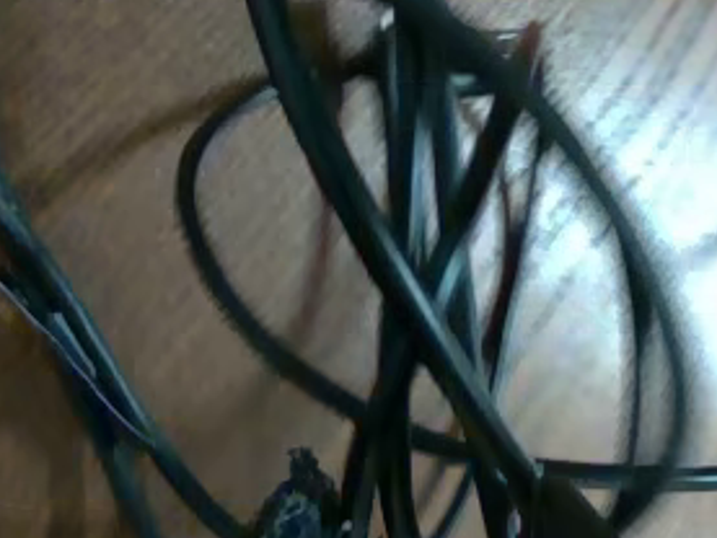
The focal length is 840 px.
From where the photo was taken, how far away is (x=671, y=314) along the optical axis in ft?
0.692

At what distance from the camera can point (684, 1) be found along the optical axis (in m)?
0.208

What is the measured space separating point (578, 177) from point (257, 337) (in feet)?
0.279

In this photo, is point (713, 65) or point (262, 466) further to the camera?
point (713, 65)

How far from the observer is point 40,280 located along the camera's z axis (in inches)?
5.51

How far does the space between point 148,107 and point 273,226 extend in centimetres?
3.1

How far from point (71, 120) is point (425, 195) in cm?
6.8

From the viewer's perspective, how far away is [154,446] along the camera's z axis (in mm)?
152

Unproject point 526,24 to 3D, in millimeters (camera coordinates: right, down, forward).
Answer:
(38, -55, 185)

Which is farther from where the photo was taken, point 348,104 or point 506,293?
point 506,293

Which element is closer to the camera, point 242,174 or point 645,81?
point 242,174

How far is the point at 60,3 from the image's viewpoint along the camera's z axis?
0.142m

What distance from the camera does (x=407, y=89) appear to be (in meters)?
0.169

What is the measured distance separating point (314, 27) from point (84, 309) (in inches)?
2.63

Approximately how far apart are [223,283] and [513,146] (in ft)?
0.233

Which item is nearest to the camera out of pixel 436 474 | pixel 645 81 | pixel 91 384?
pixel 91 384

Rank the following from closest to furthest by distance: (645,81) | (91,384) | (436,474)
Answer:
(91,384) < (436,474) < (645,81)

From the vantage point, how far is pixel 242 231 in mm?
158

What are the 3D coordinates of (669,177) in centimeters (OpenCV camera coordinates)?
(8.0, -2.4, 20.8)

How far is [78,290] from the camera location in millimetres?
146

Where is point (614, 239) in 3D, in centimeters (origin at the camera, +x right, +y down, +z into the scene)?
(6.3, -0.7, 20.0)

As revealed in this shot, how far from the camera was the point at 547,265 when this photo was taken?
0.191m
